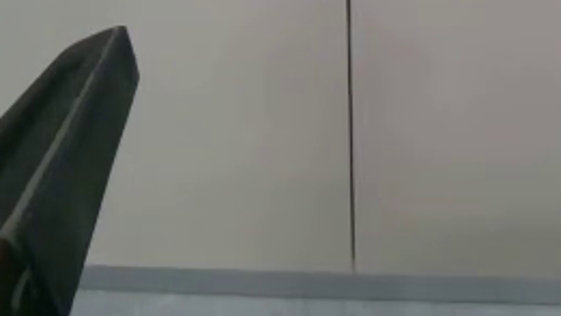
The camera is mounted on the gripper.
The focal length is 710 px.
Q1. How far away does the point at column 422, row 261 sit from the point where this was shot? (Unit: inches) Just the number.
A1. 31.6

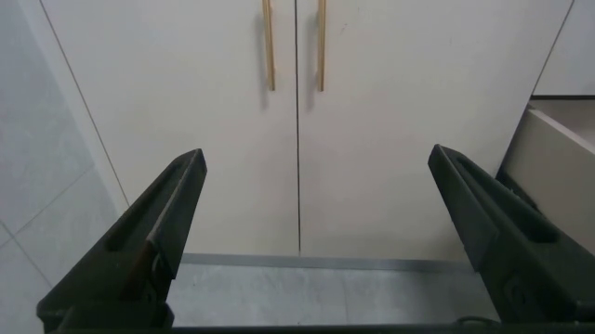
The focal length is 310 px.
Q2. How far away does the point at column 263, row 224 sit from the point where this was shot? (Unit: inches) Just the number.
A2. 29.2

